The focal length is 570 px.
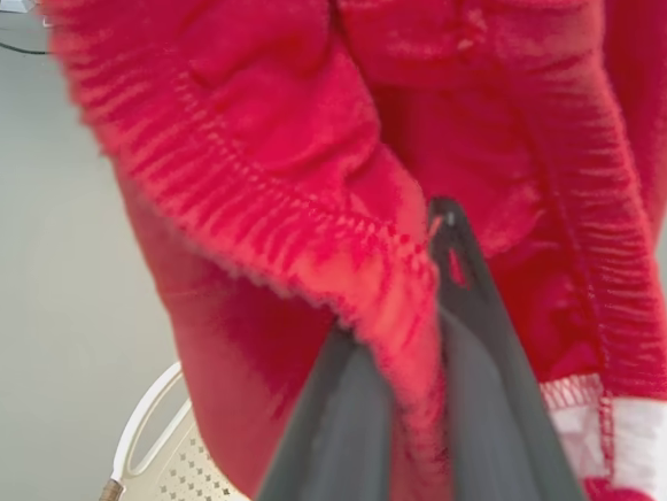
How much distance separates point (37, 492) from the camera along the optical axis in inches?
24.01

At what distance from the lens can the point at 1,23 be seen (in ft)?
4.151

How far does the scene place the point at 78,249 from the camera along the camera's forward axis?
2.639 ft

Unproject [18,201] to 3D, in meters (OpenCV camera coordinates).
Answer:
(-0.456, -0.075, 0.890)

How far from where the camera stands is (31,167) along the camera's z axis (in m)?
0.938

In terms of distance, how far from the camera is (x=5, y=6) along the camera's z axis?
4.340 feet

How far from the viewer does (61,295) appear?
760 mm

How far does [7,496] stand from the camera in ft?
2.018

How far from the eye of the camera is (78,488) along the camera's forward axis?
0.605 m

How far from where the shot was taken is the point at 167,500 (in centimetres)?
46.3

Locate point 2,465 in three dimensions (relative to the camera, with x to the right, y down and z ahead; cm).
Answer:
(-32.8, 21.3, 63.5)

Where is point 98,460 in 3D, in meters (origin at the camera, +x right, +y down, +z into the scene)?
(-0.229, 0.204, 0.615)
